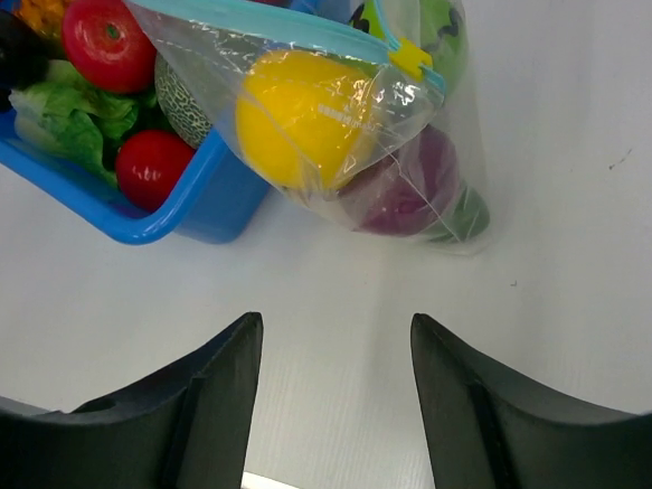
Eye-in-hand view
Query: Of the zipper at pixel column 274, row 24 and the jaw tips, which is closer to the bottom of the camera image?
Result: the jaw tips
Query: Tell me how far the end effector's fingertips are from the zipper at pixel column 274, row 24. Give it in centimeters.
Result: 12.0
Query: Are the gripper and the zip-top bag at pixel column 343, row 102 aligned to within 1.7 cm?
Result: no
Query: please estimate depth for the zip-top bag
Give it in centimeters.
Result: 18.4
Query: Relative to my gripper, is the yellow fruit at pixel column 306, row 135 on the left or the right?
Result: left
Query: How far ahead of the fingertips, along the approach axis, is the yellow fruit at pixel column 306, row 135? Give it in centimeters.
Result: 8.6
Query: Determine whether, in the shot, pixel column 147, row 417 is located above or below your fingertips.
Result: below
